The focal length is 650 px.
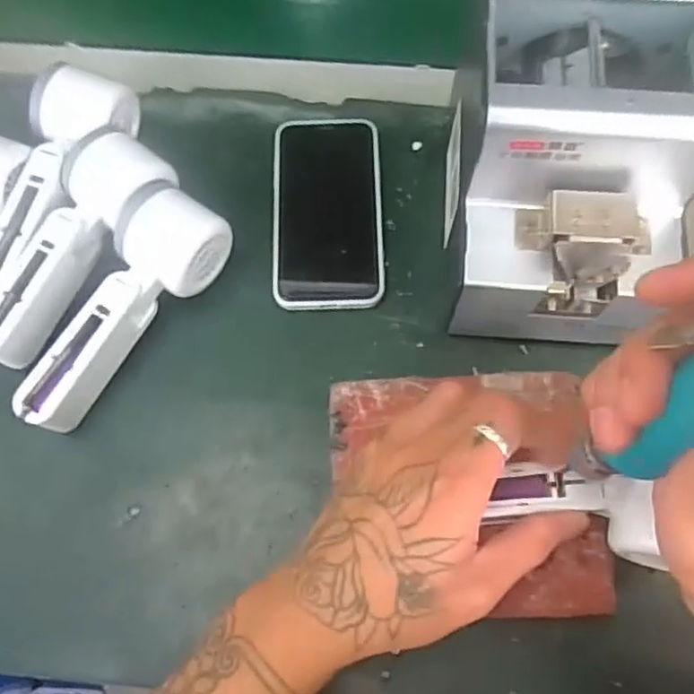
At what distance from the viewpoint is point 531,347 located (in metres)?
0.423

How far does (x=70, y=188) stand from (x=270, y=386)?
0.185 m

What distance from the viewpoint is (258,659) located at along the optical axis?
281 mm

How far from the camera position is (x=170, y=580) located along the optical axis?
37.7cm

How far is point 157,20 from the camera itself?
68.9cm

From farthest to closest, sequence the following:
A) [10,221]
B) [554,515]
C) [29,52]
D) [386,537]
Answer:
[29,52] → [10,221] → [554,515] → [386,537]

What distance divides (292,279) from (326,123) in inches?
5.09

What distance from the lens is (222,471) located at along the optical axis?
401 mm

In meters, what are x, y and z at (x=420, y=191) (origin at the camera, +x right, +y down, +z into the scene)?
(0.053, -0.112, 0.468)

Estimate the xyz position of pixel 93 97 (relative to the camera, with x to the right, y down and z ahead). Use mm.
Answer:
(-173, -171, 445)

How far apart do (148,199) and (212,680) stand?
272mm

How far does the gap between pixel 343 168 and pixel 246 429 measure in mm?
198

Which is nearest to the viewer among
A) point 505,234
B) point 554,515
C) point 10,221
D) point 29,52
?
point 554,515

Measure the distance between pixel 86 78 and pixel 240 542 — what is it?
0.326 m

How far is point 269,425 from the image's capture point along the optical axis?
1.348 ft

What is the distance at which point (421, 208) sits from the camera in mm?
464

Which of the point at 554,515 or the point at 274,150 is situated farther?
the point at 274,150

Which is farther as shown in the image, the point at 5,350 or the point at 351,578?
the point at 5,350

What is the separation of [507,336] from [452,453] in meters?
0.152

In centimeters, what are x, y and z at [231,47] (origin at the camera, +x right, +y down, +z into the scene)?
(-12.8, -33.2, 72.1)

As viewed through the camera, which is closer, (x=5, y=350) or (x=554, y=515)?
(x=554, y=515)

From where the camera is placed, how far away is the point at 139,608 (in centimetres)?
37.3

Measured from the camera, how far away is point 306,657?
0.918 feet
